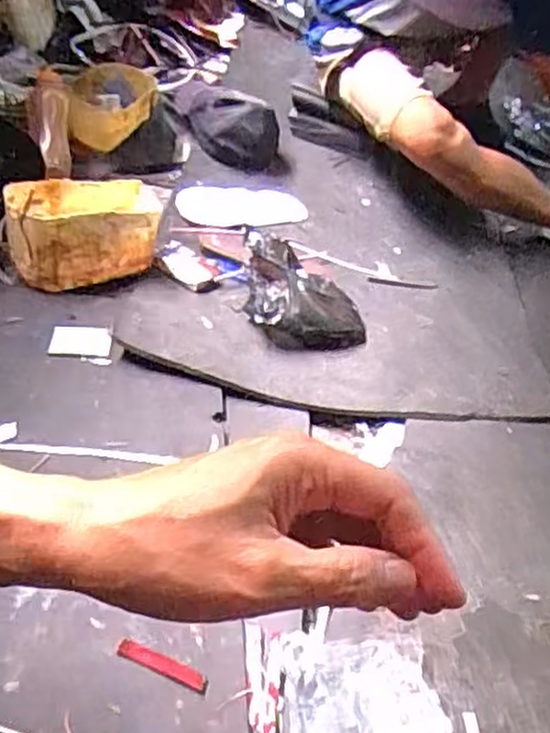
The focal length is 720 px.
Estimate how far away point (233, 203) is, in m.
1.279
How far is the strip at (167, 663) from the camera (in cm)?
61.4
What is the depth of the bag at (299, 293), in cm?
105.8
